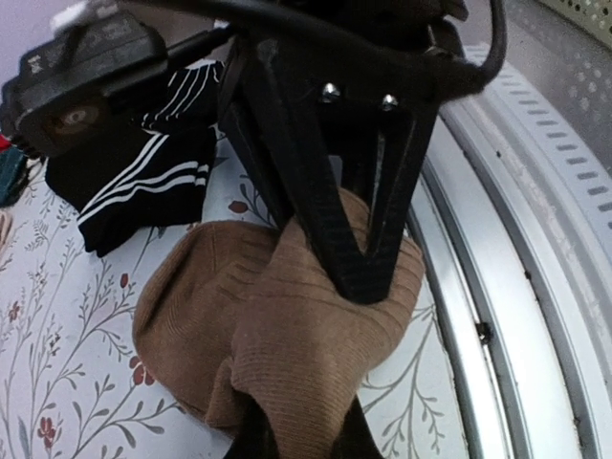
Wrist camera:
Q1. Distance of pixel 484,155 from the lens? In centimeters, please.
A1. 15.1 centimetres

Q2. Does the gap between the lens and pixel 129,359 exceed 8 centimetres?
A2. Yes

Q3. For this image, is pixel 489,283 less than 21 centimetres away from the camera?
A3. Yes

Q4. How far is pixel 97,73 from me, looking through this camera? In centimeters, please.
A4. 6.8 centimetres

Q5. For this image, determine the depth of pixel 422,340. In centimeters, please.
A5. 10.8 centimetres

Q6. What is the depth value of pixel 393,105? In centimeters, please.
A6. 9.8 centimetres

